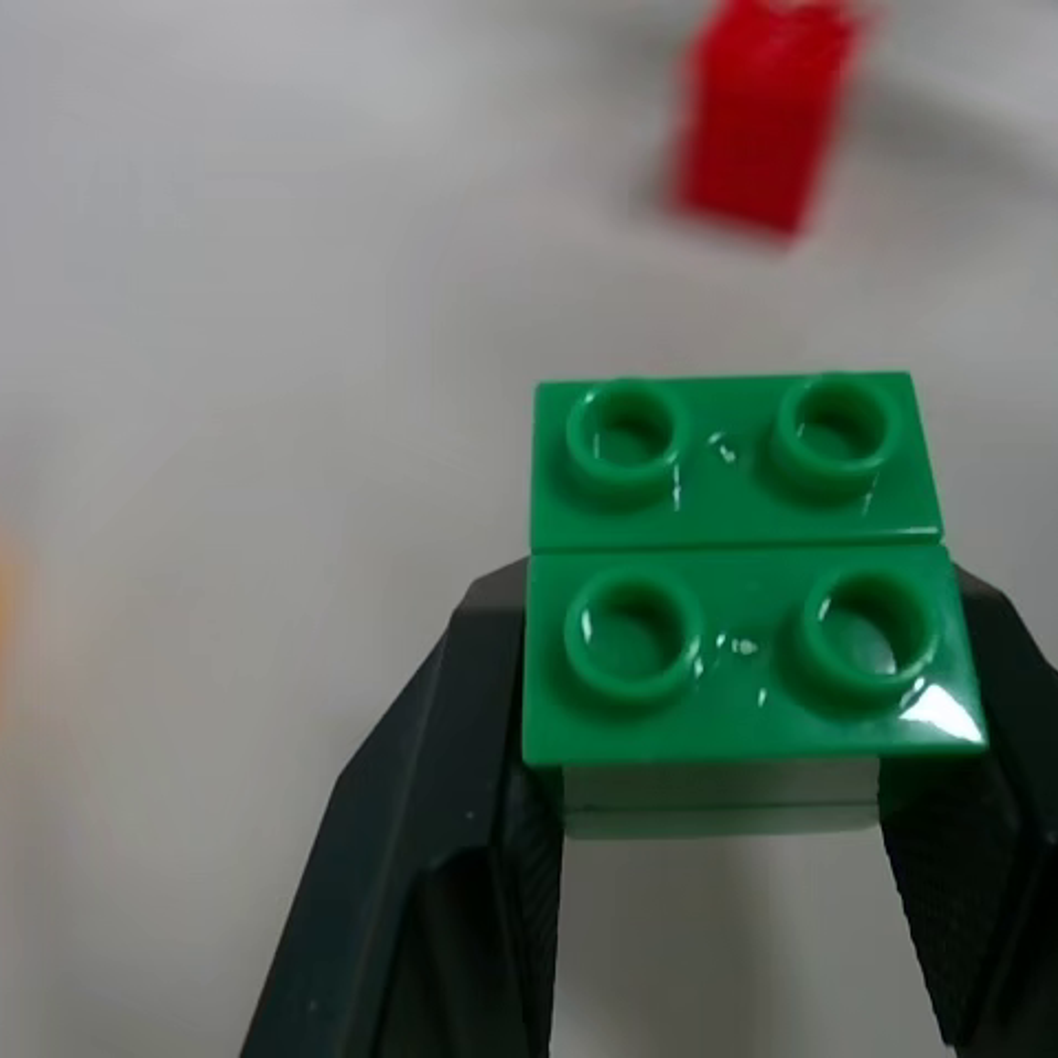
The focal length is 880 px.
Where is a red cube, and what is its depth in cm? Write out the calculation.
Location: (768, 71)
Edges: (691, 80), (831, 128)
Apparent span = √((831 − 691)² + (128 − 80)²) = 148 px
Real span ≈ 2.8 cm
Distance = focal length × real span ÷ apparent span = 880 × 2.8 ÷ 148 = 16.6 cm
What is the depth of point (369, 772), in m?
0.065
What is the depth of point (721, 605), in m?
0.070
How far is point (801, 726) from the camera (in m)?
0.066
